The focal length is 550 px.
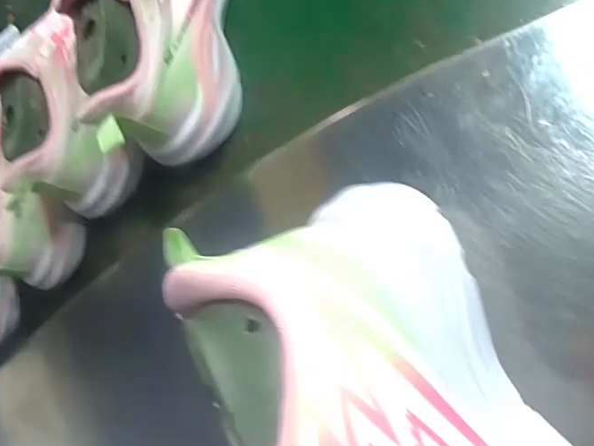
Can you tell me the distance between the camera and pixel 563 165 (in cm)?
25.1

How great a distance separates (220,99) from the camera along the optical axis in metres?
0.369

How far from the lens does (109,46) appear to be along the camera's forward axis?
12.43 inches

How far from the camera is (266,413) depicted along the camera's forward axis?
0.194 meters

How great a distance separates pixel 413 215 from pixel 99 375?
12.07 inches

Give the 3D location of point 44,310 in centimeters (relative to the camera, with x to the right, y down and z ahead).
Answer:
(-24.1, 6.6, 47.2)

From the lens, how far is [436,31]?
32.0cm

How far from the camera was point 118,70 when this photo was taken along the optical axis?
31.8 centimetres

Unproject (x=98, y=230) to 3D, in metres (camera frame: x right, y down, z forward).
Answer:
(-0.170, 0.000, 0.445)

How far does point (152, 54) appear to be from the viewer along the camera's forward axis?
33.1cm

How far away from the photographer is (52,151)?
1.194 ft

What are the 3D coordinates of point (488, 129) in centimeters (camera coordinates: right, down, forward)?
(9.6, -5.0, 27.1)

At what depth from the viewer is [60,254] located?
435 mm

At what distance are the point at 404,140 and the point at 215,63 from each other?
5.90 inches
